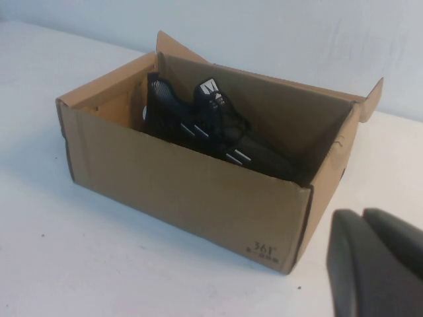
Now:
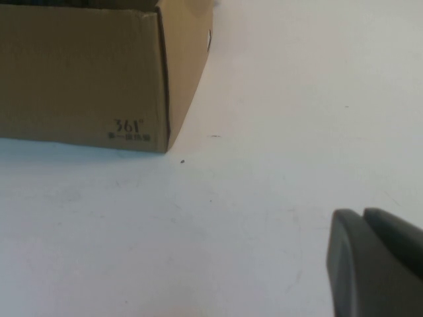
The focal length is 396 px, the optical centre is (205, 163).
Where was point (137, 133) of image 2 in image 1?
[269, 255]
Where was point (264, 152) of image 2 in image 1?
hidden
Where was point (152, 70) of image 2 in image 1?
[295, 222]
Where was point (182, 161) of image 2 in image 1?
[299, 287]
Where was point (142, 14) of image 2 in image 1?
[300, 188]
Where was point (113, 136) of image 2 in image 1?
[250, 250]
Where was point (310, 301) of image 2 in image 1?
out of view
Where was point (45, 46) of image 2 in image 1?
[223, 185]
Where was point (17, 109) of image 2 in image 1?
[187, 212]
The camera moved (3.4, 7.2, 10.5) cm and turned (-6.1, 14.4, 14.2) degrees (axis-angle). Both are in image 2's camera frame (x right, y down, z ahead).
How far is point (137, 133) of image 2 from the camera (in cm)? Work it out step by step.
In image 1: (269, 255)
Lens distortion: small
With the camera's turn undone = (269, 255) rotated by (6.1, -14.4, -14.2) degrees = (184, 205)
Shift in y = 205 - 133 = 72 px
Pixels from centre = 205 - 163 = 42 px
Depth = (focal length · move down - pixels from centre · move ahead) / shift = (396 · 7.2 - 42 · 10.5) / 72 = (2851.2 - 441) / 72 = 2410.2 / 72 = 33.5 cm
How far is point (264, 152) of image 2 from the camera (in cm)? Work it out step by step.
In image 1: hidden, so can't triangulate
Depth by eye ≈ 35.1 cm
